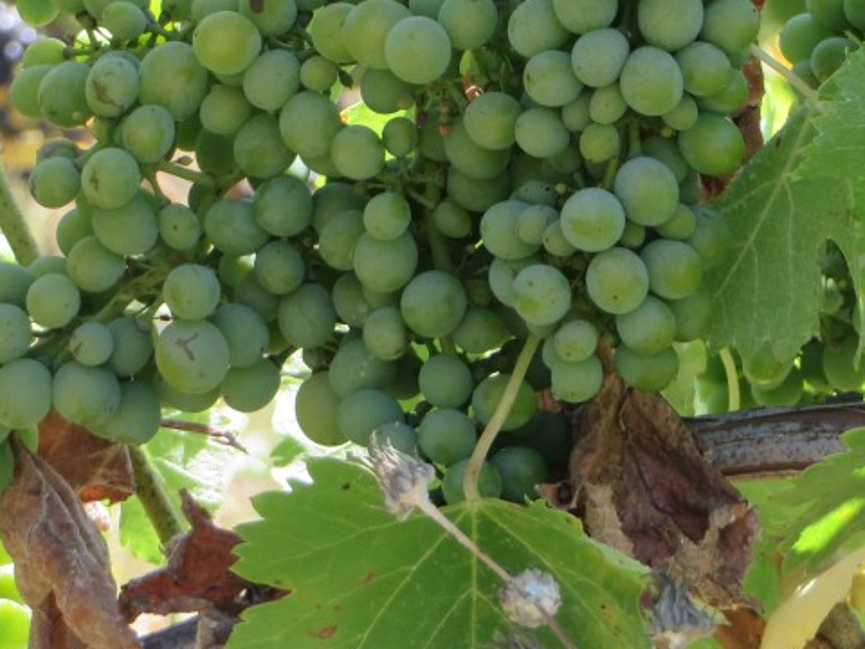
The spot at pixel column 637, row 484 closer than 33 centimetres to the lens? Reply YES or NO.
NO.
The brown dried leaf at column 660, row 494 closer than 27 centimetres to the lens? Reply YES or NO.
NO.
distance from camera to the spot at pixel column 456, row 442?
59.6 centimetres.
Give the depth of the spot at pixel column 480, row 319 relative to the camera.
60.4 centimetres.
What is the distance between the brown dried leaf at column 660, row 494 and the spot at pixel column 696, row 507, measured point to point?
0.8 centimetres.
